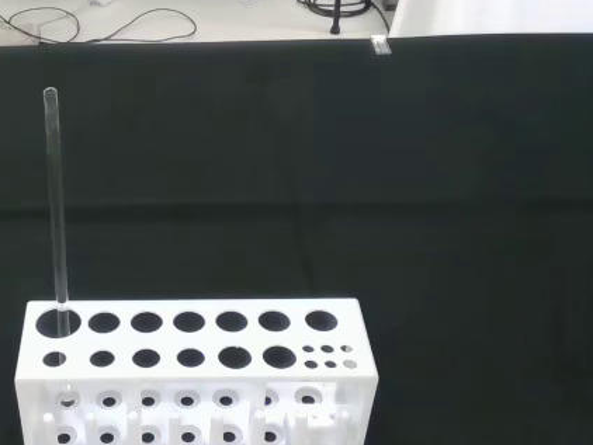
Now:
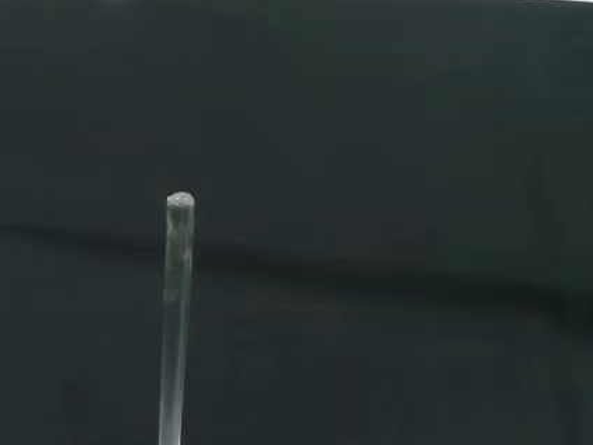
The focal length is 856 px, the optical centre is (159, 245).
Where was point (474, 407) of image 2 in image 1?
[251, 273]
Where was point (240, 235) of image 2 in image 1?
[89, 200]
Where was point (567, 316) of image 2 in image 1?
[304, 218]
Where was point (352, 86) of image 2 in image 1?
[153, 105]
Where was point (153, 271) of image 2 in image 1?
[32, 228]
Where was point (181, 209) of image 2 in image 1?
[51, 94]
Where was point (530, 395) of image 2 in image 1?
[284, 262]
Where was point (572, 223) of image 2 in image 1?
[304, 168]
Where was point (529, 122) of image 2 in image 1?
[272, 115]
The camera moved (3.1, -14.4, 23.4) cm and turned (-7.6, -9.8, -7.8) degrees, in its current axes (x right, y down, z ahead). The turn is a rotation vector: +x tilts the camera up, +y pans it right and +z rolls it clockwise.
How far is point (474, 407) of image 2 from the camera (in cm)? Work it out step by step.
Same point in image 1: (251, 273)
Lens distortion: small
With the camera's turn undone = (251, 273) rotated by (7.6, 9.8, 7.8) degrees = (407, 181)
Parallax in y = 181 - 407 = -226 px
Pixels from centre = 181 - 245 = -64 px
Depth = (focal length · move down - pixels from centre · move ahead) / parallax = (856 · (-14.4) - (-64) · 23.4) / (-226) = (-12326.4 - (-1497.6)) / (-226) = -10828.8 / (-226) = 47.9 cm
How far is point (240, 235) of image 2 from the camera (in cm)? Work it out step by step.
Same point in image 1: (89, 200)
Lens distortion: small
With the camera's turn undone = (89, 200) rotated by (7.6, 9.8, 7.8) degrees = (250, 85)
Parallax in y = 85 - 235 = -150 px
Pixels from centre = 85 - 245 = -160 px
Depth = (focal length · move down - pixels from centre · move ahead) / parallax = (856 · (-14.4) - (-160) · 23.4) / (-150) = (-12326.4 - (-3744)) / (-150) = -8582.4 / (-150) = 57.2 cm
